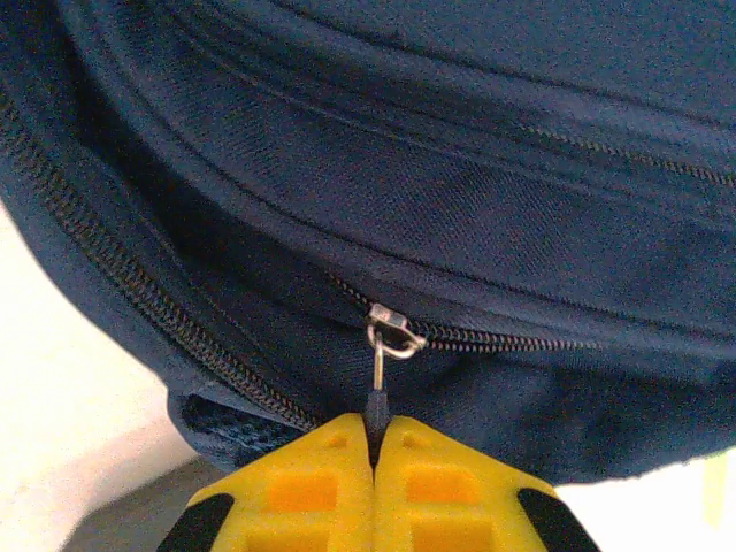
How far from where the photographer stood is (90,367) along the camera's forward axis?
15.5 centimetres

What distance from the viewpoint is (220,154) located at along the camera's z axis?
78 mm

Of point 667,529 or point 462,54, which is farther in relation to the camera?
point 667,529

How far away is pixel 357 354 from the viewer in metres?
0.098

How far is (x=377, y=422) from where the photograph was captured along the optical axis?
8.5 cm

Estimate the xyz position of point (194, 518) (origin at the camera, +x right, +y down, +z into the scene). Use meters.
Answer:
(-0.023, 0.032, 0.059)

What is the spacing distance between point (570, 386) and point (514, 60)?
0.076 meters

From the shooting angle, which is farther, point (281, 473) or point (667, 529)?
point (667, 529)

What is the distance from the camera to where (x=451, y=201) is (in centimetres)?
8.2

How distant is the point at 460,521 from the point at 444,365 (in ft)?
0.161

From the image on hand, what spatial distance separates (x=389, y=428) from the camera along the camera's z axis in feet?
0.279

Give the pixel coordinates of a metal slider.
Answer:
(391, 328)

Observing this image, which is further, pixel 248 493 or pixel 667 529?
pixel 667 529

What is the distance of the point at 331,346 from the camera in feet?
0.317

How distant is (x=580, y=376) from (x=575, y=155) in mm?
55

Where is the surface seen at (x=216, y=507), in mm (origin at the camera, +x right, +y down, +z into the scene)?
(-21, 32, 61)

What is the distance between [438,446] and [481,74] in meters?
0.063

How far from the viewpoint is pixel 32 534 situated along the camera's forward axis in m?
0.157
